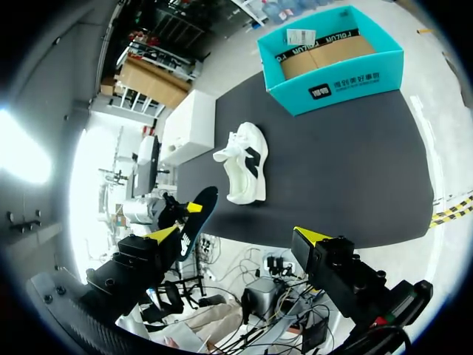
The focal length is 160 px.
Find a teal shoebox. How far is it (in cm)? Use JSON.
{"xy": [304, 66], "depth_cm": 43.3}
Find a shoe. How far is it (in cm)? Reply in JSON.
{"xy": [244, 157], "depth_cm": 47.6}
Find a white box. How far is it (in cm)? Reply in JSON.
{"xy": [189, 127], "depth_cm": 65.0}
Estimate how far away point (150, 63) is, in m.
2.443
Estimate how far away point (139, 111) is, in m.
4.355
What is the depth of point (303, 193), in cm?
41.6
